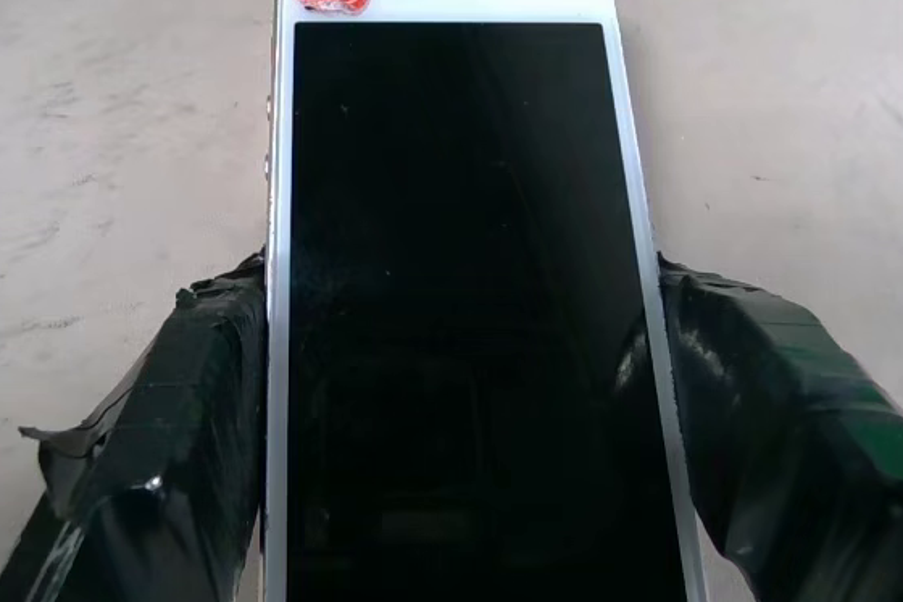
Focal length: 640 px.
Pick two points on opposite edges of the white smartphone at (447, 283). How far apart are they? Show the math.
Actual size ≈ 5.5 cm
Edges: (268, 283), (657, 283)
Size in pixels = 657 - 268 = 389 px
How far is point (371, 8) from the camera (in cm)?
10.4
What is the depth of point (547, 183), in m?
0.096
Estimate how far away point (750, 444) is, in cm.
6.9
